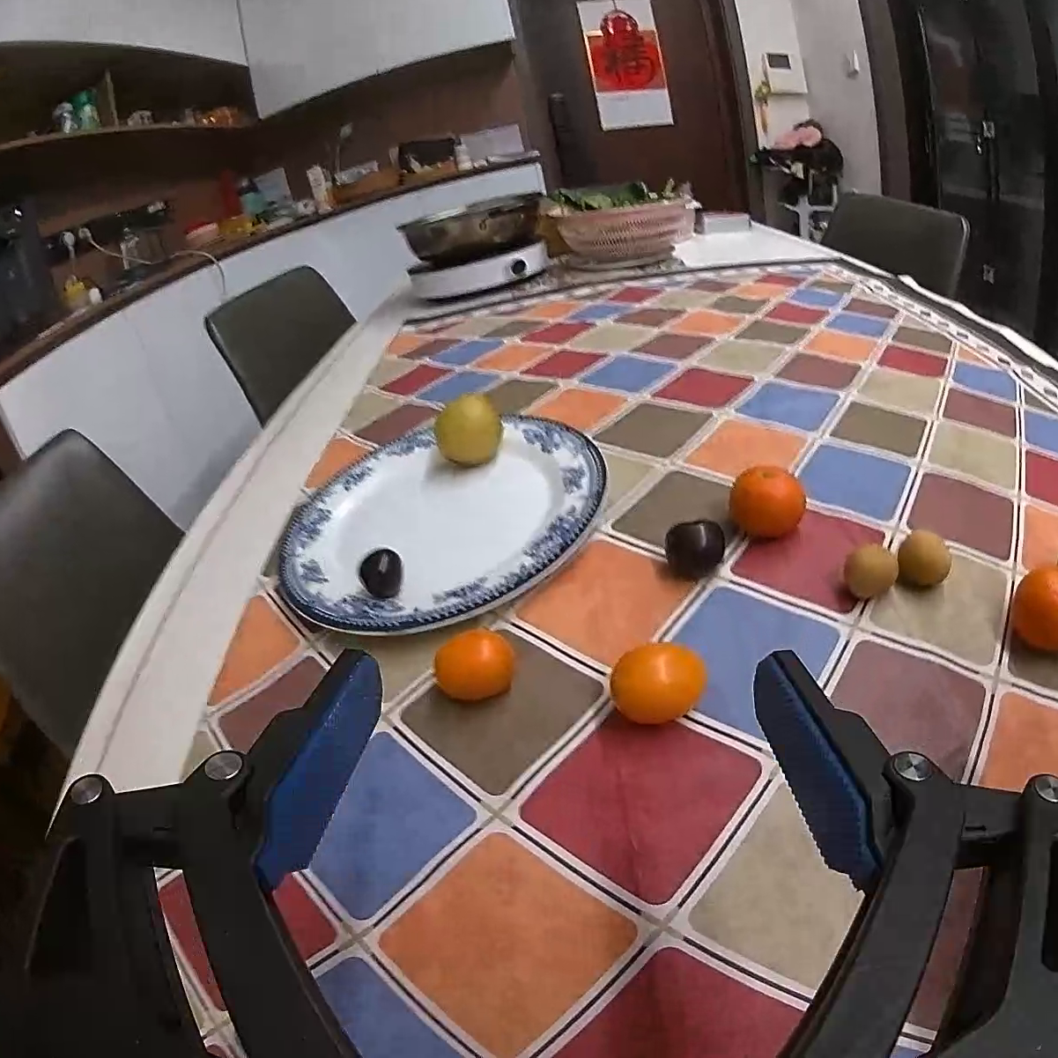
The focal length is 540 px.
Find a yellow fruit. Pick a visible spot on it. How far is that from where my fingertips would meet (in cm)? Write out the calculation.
Where the fingertips would meet: at (566, 653), depth ≈ 13.1 cm
Yellow fruit: at (468, 427), depth ≈ 35.7 cm
Ahead = object depth - fingertip depth = 35.7 - 13.1 = 22.6 cm
Right of the fingertips ≈ -6.6 cm
Down from the fingertips ≈ -9.2 cm
Distance = √(ahead² + right² + down²) = √(22.6² + (-6.6)² + (-9.2)²) = 25.3 cm
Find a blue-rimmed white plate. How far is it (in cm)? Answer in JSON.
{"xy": [487, 530], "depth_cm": 31.9}
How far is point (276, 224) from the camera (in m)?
1.672
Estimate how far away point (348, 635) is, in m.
0.270
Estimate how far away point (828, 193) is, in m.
1.758
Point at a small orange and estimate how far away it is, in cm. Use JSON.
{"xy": [766, 495], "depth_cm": 25.9}
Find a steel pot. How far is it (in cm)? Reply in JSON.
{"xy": [497, 225], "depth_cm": 76.1}
